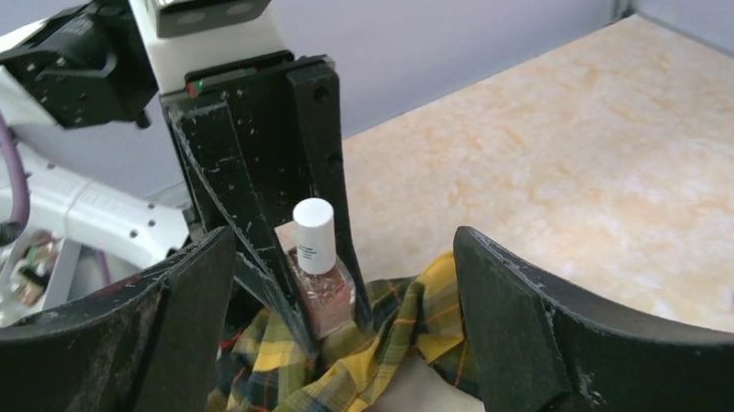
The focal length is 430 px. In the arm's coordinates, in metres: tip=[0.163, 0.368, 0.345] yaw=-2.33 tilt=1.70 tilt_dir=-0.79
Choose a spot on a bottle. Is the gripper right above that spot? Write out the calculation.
Bottle: at (326, 282)
Where the gripper would land: below the image
Error right in the image ≈ -0.020 m
Error up in the image ≈ 0.009 m
Image right, in the arm's axes = (cos(yaw), sin(yaw)) = (cos(-2.33), sin(-2.33)) = (-0.688, -0.725)
Image up, in the arm's axes = (-sin(yaw), cos(yaw)) = (0.725, -0.688)
Move = error right * image right + error up * image up = -0.020 * (-0.688, -0.725) + 0.009 * (0.725, -0.688) = (0.020, 0.008) m
Target = tip + move = (0.163, 0.368) + (0.020, 0.008) = (0.183, 0.376) m
Distance to move = sqrt(0.020^2 + 0.008^2) = 0.022 m
Lined up (within 0.02 m)? 0.022 >= 0.02, so no
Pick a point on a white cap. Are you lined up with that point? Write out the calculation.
White cap: at (314, 210)
Where the gripper would land: below the image
Error right in the image ≈ -0.014 m
Error up in the image ≈ 0.019 m
Image right, in the arm's axes = (cos(yaw), sin(yaw)) = (cos(-2.33), sin(-2.33)) = (-0.688, -0.725)
Image up, in the arm's axes = (-sin(yaw), cos(yaw)) = (0.725, -0.688)
Move = error right * image right + error up * image up = -0.014 * (-0.688, -0.725) + 0.019 * (0.725, -0.688) = (0.023, -0.003) m
Target = tip + move = (0.163, 0.368) + (0.023, -0.003) = (0.186, 0.365) m
Distance to move = sqrt(0.023^2 + (-0.003)^2) = 0.023 m
Lined up (within 0.02 m)? 0.023 >= 0.02, so no
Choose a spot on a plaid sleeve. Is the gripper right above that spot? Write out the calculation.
Plaid sleeve: at (270, 379)
Where the gripper would land: below the image
Error right in the image ≈ -0.136 m
Error up in the image ≈ 0.060 m
Image right, in the arm's axes = (cos(yaw), sin(yaw)) = (cos(-2.33), sin(-2.33)) = (-0.688, -0.725)
Image up, in the arm's axes = (-sin(yaw), cos(yaw)) = (0.725, -0.688)
Move = error right * image right + error up * image up = -0.136 * (-0.688, -0.725) + 0.060 * (0.725, -0.688) = (0.137, 0.057) m
Target = tip + move = (0.163, 0.368) + (0.137, 0.057) = (0.300, 0.425) m
Distance to move = sqrt(0.137^2 + 0.057^2) = 0.148 m
Lined up (within 0.02 m)? 0.148 >= 0.02, so no
